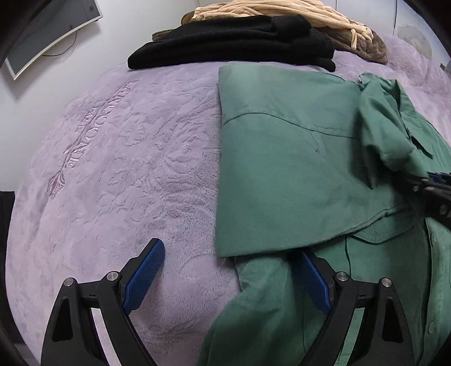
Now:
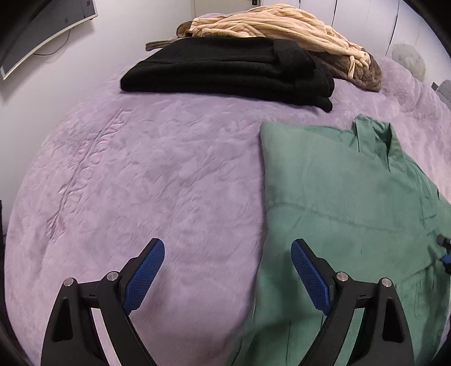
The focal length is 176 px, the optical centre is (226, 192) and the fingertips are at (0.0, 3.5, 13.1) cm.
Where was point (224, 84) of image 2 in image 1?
[224, 50]
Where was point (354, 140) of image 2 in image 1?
[359, 87]
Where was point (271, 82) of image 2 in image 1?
[269, 43]
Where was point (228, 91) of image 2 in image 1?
[229, 55]
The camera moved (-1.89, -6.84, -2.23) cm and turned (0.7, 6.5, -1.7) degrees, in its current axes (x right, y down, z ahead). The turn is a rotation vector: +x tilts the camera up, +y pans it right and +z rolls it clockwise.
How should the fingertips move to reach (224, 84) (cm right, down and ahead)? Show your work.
In image 1: (224, 50)
Lens distortion: too large to triangulate
Depth ≈ 26.8 cm
Right of the camera ≈ -0.3 cm
Down from the camera ≈ -19.0 cm
From the fingertips = (right, down, depth) - fingertips = (-0.3, -19.0, 26.8) - (0.0, 3.5, 13.1) = (-0.3, -22.5, 13.7) cm
If I closed now, would that point be between the fingertips? no
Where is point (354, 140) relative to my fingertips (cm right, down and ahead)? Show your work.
In image 1: (359, 87)
Lens distortion: too large to triangulate
Depth ≈ 21.9 cm
Right of the camera ≈ 20.8 cm
Down from the camera ≈ -8.5 cm
From the fingertips = (right, down, depth) - fingertips = (20.8, -8.5, 21.9) - (0.0, 3.5, 13.1) = (20.8, -12.0, 8.8) cm
If I closed now, would that point be between the fingertips? no
